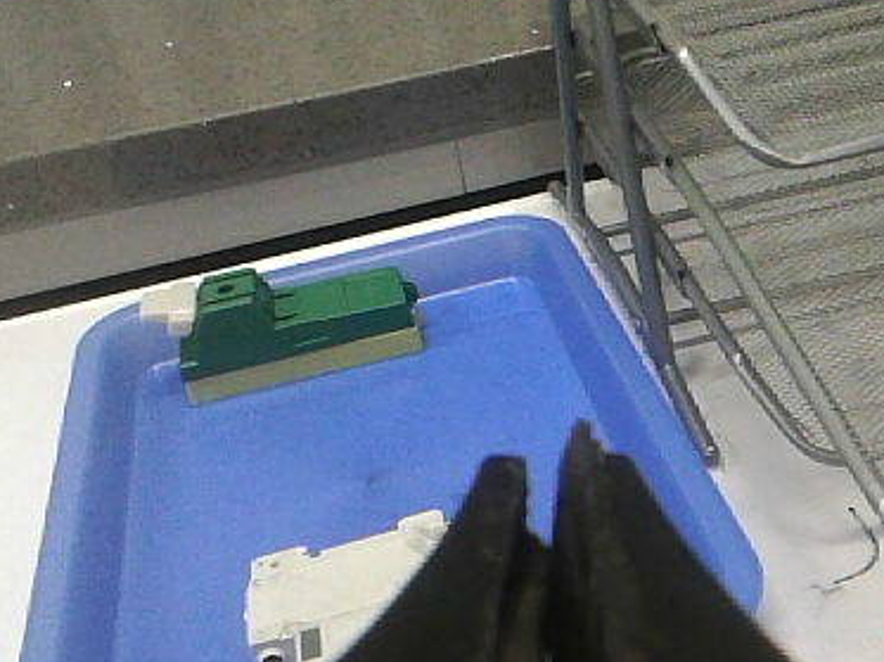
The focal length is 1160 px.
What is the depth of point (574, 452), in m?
0.118
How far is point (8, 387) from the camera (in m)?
0.621
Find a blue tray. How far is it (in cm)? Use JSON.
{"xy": [171, 489], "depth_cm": 52.7}
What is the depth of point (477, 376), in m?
0.571
